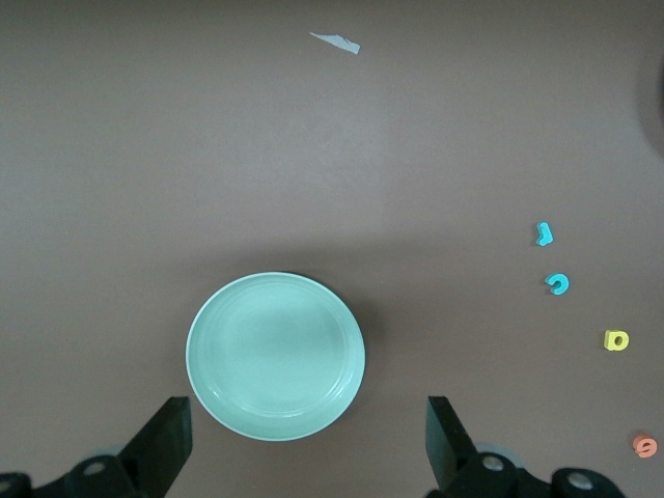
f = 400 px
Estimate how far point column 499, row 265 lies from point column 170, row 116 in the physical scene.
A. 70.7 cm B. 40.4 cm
B
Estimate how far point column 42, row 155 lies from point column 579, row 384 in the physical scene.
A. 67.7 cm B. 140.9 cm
A
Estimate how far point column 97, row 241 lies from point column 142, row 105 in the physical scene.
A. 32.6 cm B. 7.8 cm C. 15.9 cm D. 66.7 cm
C
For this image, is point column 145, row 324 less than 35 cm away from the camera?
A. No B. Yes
A
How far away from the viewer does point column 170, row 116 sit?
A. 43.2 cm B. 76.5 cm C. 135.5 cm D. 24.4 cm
A
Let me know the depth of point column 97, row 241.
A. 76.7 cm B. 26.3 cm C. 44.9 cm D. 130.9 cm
C
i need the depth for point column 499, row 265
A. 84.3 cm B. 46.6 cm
B
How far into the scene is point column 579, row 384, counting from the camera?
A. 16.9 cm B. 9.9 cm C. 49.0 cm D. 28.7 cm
C
